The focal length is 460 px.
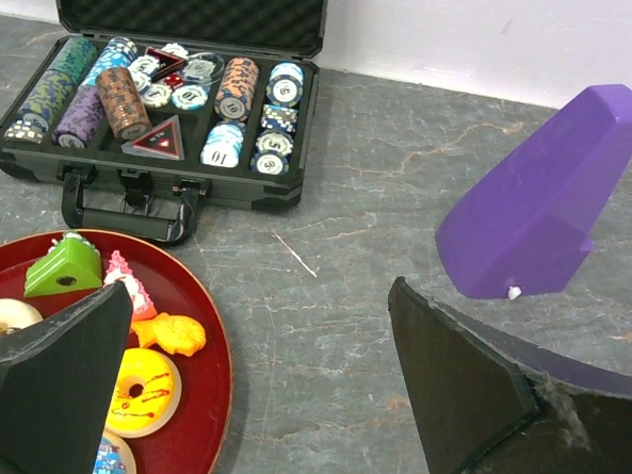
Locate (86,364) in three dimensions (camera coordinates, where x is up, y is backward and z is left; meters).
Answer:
(-0.031, -0.105, 0.055)

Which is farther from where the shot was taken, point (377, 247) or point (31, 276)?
point (377, 247)

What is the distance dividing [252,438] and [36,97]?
411mm

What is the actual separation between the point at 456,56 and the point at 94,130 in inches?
18.33

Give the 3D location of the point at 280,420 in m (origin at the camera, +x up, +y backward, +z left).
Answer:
(-0.148, -0.370, 0.029)

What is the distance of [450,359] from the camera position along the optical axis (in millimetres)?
107

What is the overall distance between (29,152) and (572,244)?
51.2cm

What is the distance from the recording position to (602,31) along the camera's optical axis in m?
0.584

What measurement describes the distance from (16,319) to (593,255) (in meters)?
0.555

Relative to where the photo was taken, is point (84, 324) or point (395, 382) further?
point (395, 382)

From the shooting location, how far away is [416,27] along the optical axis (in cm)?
60.7

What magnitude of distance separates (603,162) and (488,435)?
1.022ft

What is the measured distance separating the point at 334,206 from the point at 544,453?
437 millimetres

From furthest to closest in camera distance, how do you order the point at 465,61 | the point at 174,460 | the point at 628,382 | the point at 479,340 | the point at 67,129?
the point at 465,61
the point at 67,129
the point at 174,460
the point at 479,340
the point at 628,382

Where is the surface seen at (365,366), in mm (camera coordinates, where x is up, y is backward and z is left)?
(-113, -406, -41)

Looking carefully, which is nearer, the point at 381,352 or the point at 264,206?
the point at 381,352

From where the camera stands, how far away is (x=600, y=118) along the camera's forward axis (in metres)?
0.328

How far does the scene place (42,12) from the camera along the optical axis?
657mm

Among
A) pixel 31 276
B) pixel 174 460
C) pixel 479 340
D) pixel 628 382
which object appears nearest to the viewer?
pixel 628 382

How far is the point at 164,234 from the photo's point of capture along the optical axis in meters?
0.436

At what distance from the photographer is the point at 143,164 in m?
0.441

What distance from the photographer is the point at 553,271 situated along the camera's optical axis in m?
0.439

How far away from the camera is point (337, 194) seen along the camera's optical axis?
516 mm
